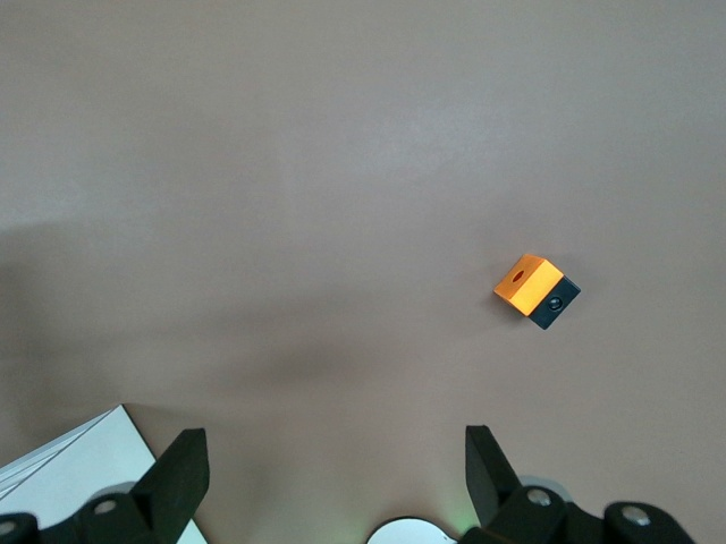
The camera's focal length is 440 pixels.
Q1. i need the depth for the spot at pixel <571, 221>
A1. 62.6 cm

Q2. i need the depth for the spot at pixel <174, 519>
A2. 12.5 cm

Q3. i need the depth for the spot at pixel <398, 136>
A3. 60.9 cm

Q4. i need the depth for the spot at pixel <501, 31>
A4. 58.7 cm

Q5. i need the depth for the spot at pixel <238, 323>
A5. 64.8 cm

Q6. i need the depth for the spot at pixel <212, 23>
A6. 58.5 cm

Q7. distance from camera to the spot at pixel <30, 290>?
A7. 63.9 cm

